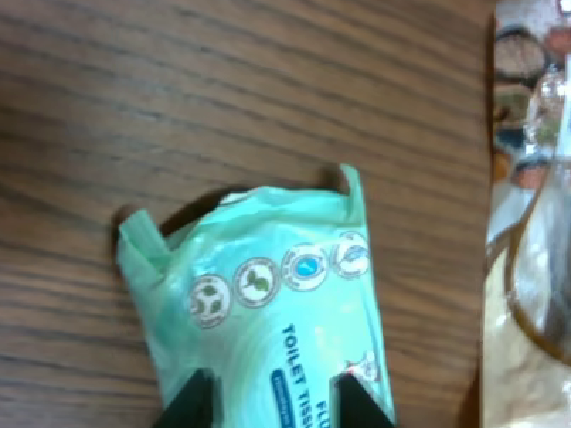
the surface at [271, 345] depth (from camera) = 0.112 m
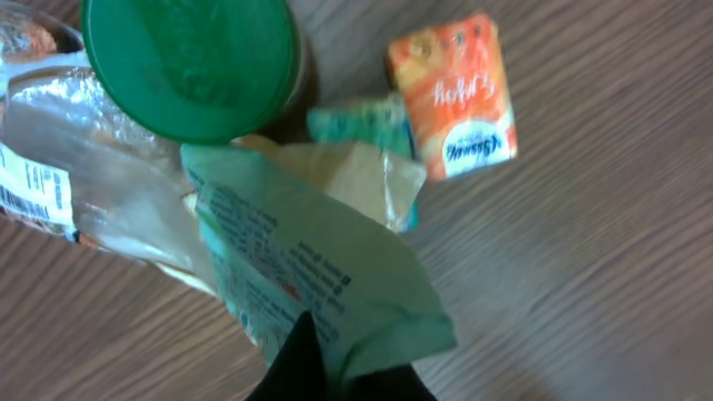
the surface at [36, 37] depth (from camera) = 0.146 m
